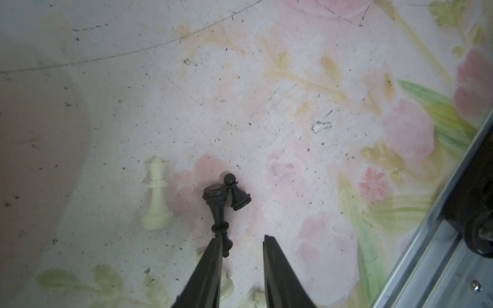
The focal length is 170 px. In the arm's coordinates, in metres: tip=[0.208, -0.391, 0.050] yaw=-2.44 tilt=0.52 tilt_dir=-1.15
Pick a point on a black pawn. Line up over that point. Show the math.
Black pawn: at (239, 195)
Going straight down, the gripper lands at: (235, 221)
Offset right in the picture ≈ 0.001 m
Offset up in the picture ≈ 0.021 m
Picture right, in the arm's axes = (cos(yaw), sin(yaw)) = (cos(-2.44), sin(-2.44)) = (-0.764, -0.645)
Picture up, in the arm's axes = (-sin(yaw), cos(yaw)) = (0.645, -0.764)
Move = offset right · picture right + offset up · picture up = 0.001 · (-0.764, -0.645) + 0.021 · (0.645, -0.764) = (0.013, -0.017) m
Target = tip + move = (0.208, -0.391) + (0.013, -0.017) = (0.221, -0.408) m
Distance to move = √(0.013² + (-0.017)²) = 0.021 m
Lined up already (within 0.02 m)? 0.021 ≥ 0.02, so no
